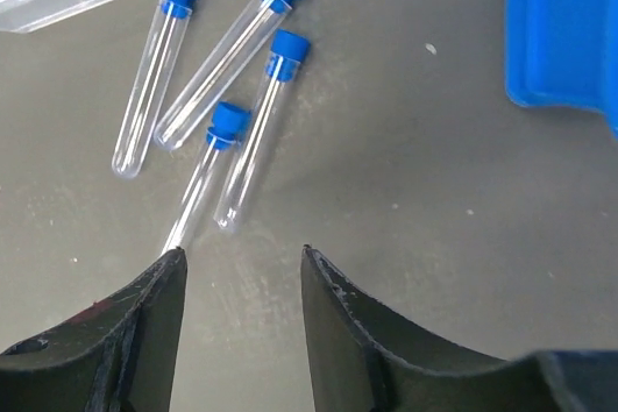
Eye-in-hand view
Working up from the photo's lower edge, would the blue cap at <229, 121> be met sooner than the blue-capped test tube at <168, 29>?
yes
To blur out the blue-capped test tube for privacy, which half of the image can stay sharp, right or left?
right
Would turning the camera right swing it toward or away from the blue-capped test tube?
away from
